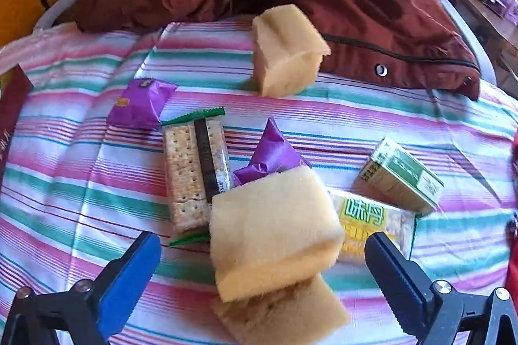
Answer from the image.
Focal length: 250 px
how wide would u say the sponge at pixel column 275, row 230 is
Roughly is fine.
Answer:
7 cm
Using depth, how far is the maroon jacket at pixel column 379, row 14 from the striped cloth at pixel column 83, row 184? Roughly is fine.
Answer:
36 cm
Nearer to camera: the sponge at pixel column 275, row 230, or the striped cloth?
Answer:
The sponge
